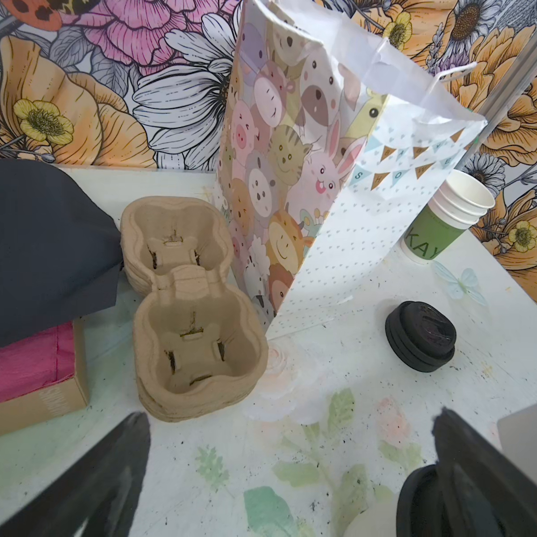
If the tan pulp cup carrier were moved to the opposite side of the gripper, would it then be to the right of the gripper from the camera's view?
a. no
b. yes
b
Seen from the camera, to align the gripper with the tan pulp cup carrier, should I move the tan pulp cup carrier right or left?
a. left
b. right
b
